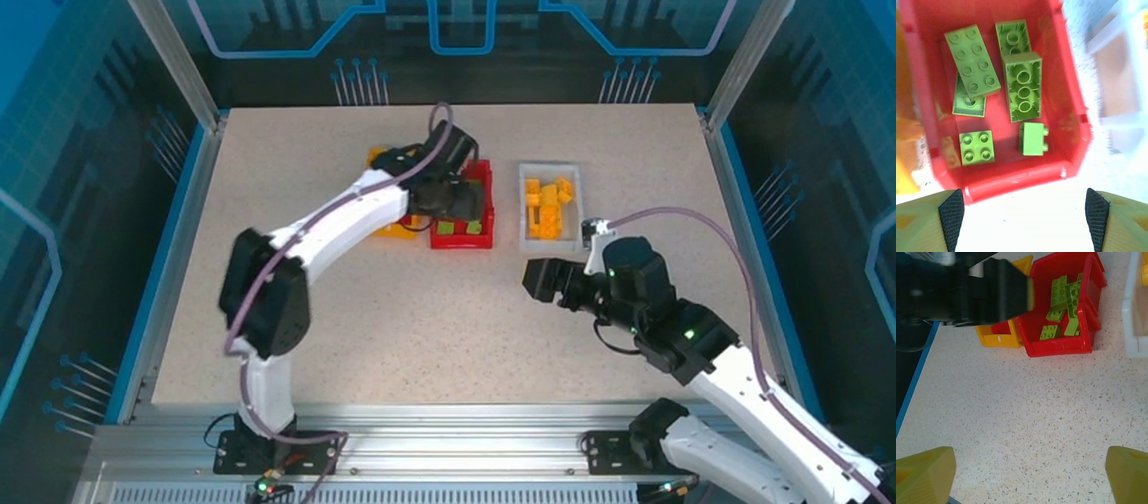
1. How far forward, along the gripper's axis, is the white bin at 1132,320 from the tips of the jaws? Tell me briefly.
About 18.7 cm, forward only.
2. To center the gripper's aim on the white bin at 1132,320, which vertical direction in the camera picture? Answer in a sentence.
I'd say up.
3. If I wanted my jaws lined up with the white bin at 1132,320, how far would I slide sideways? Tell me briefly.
12.6 cm right or so.
